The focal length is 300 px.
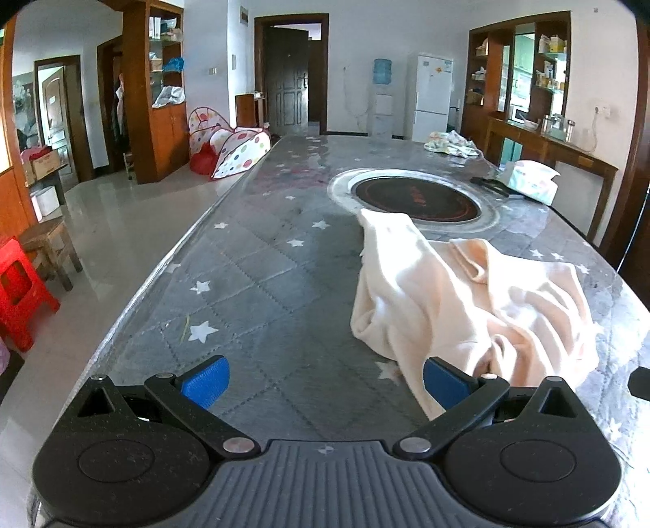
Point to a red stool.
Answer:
[18,288]

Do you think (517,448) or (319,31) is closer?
(517,448)

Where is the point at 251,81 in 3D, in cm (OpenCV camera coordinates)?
(-105.3, -282.3, 342.2)

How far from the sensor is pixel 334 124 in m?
3.970

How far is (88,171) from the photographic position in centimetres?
306.3

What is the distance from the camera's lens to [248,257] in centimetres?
33.4

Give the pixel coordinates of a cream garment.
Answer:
(467, 301)

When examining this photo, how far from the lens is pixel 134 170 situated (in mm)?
2644

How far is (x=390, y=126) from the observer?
3812 mm

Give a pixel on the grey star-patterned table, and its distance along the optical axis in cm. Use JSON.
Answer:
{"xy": [264, 284], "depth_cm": 29.5}

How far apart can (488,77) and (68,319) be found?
484.1cm

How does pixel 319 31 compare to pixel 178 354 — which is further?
pixel 319 31

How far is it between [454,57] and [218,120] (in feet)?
10.989

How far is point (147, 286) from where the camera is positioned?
0.955ft

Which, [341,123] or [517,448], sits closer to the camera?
[517,448]

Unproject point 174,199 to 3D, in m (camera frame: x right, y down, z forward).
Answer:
(-1.319, -0.740, 2.300)

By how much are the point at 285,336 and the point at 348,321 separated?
5.5 centimetres

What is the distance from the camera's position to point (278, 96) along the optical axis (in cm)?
387.8

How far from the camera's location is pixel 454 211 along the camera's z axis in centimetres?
46.7

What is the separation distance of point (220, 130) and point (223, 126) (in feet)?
0.753
